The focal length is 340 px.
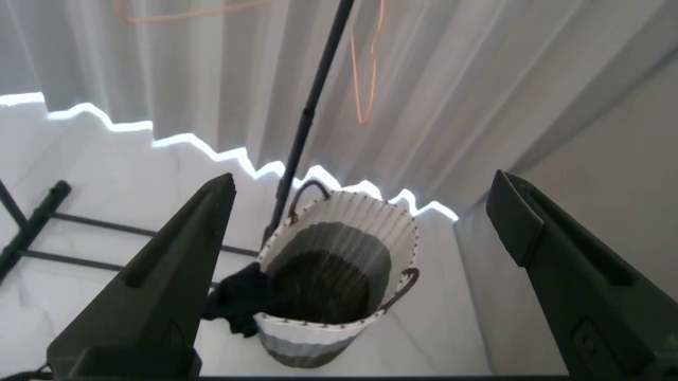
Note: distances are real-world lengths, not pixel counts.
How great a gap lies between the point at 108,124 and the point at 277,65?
753 millimetres

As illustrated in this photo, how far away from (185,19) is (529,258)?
121.5 cm

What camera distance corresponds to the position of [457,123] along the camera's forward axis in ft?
4.234

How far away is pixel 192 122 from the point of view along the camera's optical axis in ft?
4.525

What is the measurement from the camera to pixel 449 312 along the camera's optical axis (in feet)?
4.466

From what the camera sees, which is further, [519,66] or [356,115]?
[356,115]

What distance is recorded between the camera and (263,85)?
3.995ft

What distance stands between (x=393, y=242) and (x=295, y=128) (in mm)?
614

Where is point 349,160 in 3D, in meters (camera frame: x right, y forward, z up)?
(0.052, 1.487, 0.134)

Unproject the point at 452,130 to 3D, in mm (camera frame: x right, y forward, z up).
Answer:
(445, 1318, 233)

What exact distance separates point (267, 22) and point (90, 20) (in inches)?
22.26

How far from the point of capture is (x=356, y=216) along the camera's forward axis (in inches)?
40.91

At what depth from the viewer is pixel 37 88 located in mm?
1287

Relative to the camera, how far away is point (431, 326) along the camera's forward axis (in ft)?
4.254

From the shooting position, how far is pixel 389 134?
1377 mm

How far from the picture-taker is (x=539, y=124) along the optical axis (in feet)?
3.974

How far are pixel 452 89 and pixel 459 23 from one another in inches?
8.59

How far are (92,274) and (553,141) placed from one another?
64.02 inches

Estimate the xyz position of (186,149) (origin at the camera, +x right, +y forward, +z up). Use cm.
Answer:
(-61.5, 140.5, 17.0)

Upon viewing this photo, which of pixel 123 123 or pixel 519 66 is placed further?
pixel 123 123

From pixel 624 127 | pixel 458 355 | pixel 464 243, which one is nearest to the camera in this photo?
pixel 624 127

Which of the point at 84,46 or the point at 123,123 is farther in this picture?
the point at 123,123

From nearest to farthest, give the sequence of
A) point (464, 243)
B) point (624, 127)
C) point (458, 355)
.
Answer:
point (624, 127) → point (458, 355) → point (464, 243)
